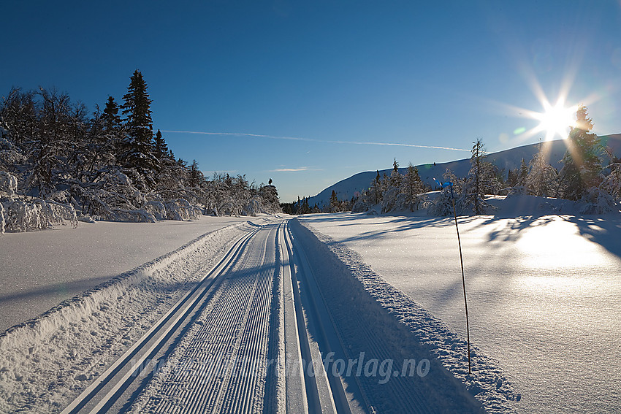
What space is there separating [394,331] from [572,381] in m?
1.92

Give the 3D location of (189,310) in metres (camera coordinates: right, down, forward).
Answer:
(-2.36, 2.03, 5.40)

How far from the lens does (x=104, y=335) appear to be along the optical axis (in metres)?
4.38

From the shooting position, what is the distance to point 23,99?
19578 mm

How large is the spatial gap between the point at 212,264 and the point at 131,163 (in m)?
21.7

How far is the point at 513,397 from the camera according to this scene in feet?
8.51

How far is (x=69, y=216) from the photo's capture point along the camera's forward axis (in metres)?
13.1

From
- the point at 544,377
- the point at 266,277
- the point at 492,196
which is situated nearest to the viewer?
the point at 544,377

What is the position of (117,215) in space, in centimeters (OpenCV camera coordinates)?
(-1508, 68, 2156)

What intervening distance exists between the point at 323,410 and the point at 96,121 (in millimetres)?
27073

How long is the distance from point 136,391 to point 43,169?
20.6m

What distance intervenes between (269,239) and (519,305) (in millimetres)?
12963

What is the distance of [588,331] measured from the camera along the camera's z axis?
3822 millimetres

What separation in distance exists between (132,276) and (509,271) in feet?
31.4

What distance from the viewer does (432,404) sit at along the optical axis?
2.89 metres

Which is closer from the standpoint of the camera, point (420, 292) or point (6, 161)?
point (420, 292)

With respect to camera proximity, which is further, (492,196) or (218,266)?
(492,196)

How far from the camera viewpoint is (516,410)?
2.44 m

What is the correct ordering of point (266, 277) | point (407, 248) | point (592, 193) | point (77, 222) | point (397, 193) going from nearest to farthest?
point (266, 277)
point (407, 248)
point (77, 222)
point (592, 193)
point (397, 193)

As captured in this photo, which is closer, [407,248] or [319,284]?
[319,284]

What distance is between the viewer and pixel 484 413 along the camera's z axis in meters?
2.48

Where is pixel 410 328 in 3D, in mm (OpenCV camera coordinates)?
(1417, 1734, 3928)

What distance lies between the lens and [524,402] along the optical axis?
2.52 metres
